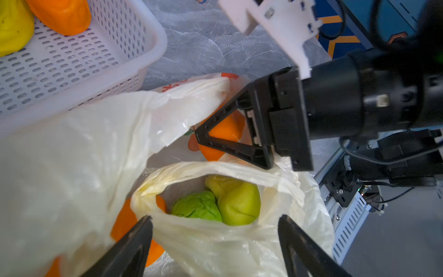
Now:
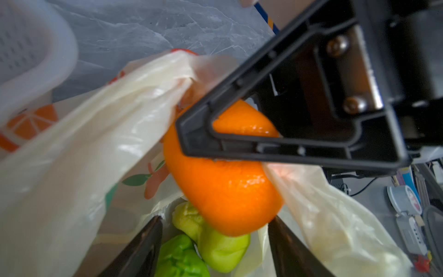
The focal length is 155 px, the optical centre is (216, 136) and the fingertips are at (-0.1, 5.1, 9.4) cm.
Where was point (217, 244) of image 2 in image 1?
[231, 200]
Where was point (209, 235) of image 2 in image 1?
[227, 194]
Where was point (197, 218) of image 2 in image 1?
[221, 183]
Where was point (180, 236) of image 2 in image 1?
[208, 191]
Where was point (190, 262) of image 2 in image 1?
[211, 205]
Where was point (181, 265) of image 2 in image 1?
[204, 203]
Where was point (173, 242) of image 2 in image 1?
[202, 192]
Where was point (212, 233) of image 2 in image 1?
[229, 194]
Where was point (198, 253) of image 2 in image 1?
[217, 205]
